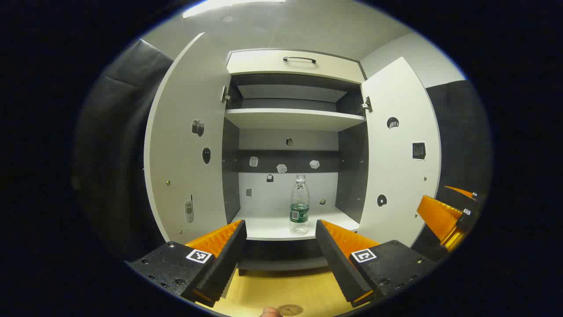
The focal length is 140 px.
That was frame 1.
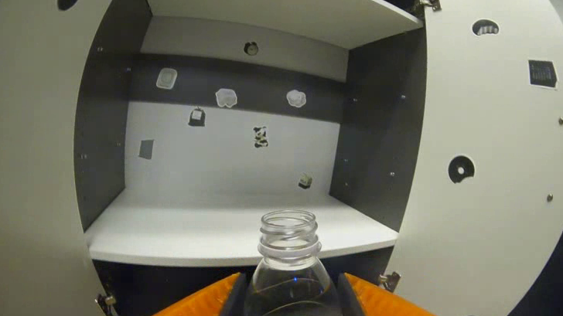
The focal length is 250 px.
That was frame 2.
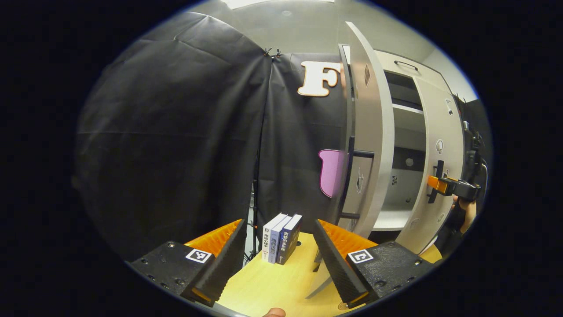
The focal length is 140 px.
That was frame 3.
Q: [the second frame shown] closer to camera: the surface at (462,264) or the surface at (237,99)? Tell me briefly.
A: The surface at (462,264), it seems.
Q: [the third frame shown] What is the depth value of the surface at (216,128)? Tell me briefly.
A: 18 inches, roughly.
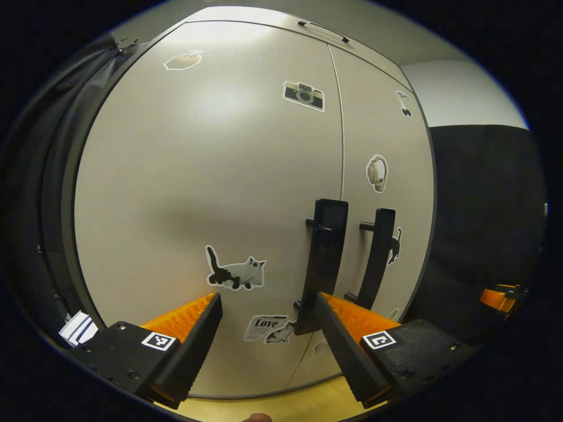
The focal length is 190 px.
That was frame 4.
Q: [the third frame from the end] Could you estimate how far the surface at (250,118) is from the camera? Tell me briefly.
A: About 20 inches.
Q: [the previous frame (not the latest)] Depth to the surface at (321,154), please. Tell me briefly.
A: Somewhere near 26 inches.
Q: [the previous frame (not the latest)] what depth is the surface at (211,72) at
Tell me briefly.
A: The surface at (211,72) sits about 14 inches away.
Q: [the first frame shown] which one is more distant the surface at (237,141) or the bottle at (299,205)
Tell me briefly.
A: The surface at (237,141), I'd say.
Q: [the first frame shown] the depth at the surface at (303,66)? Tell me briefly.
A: 14 inches, roughly.
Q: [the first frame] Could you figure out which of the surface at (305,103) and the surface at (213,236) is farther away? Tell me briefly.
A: The surface at (305,103) lies farther out.
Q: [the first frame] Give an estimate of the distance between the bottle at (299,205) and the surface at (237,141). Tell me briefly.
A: I get 16 inches.
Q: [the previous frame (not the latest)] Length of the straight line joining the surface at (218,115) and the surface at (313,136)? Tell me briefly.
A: roughly 17 inches
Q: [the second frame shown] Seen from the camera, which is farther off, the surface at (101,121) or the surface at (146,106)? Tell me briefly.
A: Farther: the surface at (146,106)
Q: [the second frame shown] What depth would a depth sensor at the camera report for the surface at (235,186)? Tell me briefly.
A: I'd say 20 inches.
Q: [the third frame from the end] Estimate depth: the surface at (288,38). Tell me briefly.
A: Depth: 20 inches.
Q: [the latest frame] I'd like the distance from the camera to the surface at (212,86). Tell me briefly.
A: 5 inches.
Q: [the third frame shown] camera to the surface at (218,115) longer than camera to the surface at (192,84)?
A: yes
